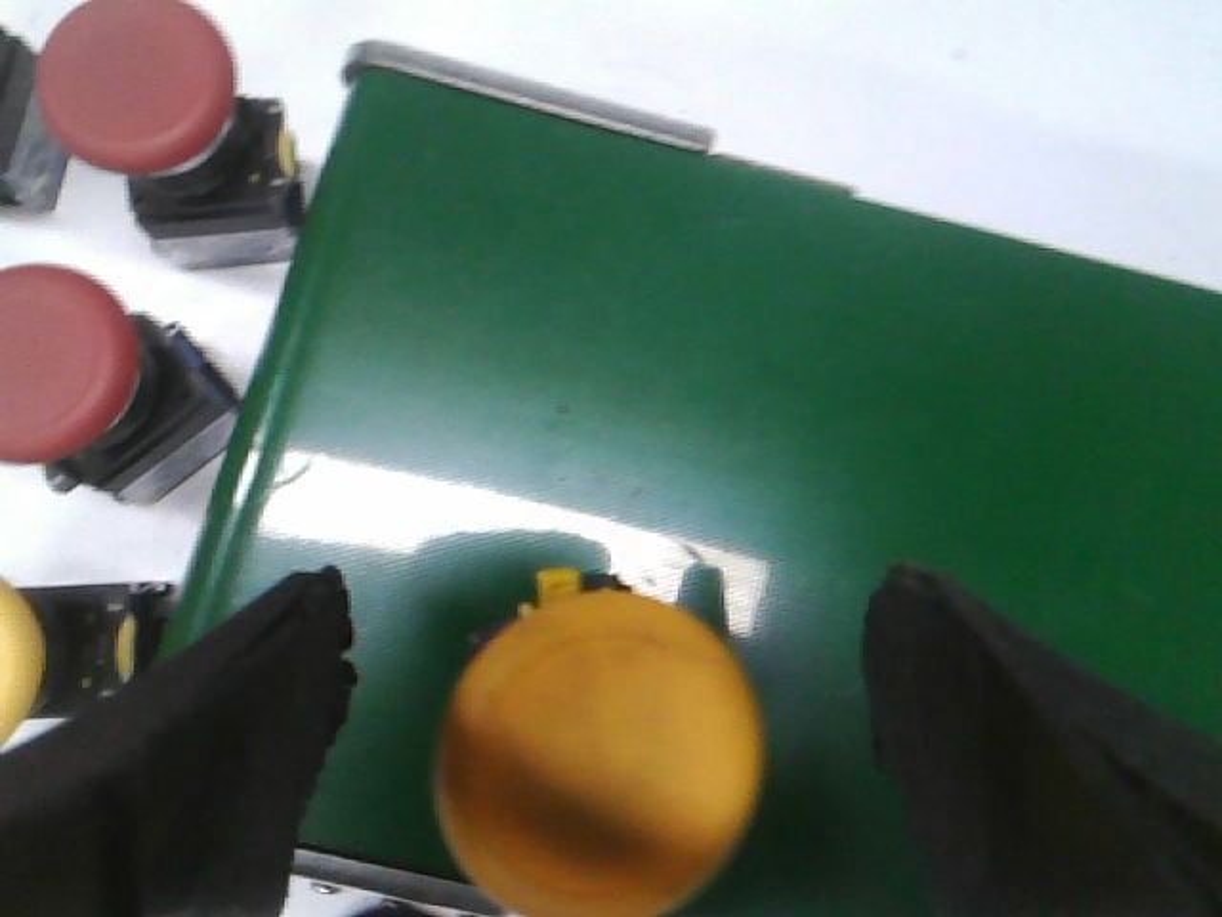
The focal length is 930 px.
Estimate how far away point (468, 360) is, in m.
0.19
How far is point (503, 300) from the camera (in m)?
0.19
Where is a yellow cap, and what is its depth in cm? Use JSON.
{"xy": [600, 763], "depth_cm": 12.8}
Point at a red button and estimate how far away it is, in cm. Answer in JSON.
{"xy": [69, 344], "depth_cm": 17.7}
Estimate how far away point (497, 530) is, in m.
0.18
